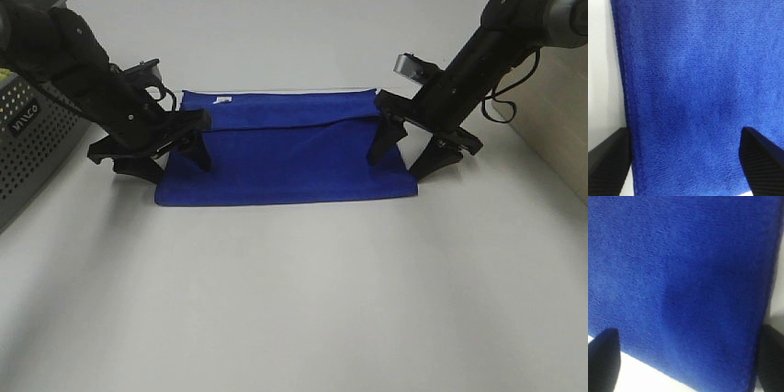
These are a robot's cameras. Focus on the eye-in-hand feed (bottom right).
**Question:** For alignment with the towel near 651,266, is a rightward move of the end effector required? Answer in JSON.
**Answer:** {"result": false}

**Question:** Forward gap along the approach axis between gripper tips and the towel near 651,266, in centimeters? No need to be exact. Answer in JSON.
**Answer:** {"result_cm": 2}

